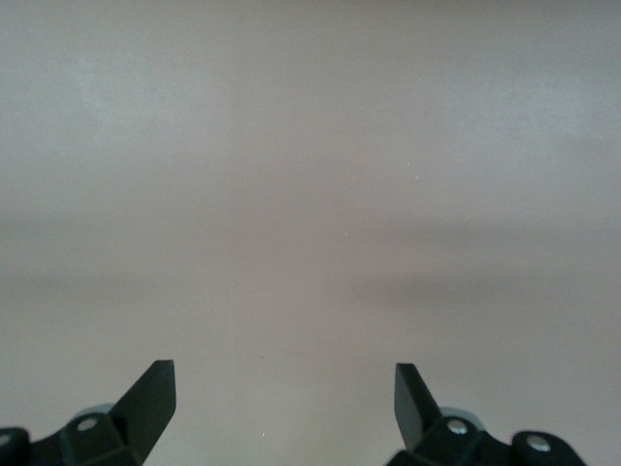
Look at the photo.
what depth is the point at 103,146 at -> The distance from the camera to the point at 103,146 is 51.1 cm.
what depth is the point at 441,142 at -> The distance from the camera to the point at 441,142 is 52.3 cm.
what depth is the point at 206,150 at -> The distance from the camera to the point at 206,150 is 51.7 cm.
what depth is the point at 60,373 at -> The distance from the camera to the point at 60,373 is 58.1 cm.
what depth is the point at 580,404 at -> The distance from the camera to the point at 580,404 is 61.3 cm.
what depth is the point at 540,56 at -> The distance from the camera to the point at 540,56 is 50.3 cm.
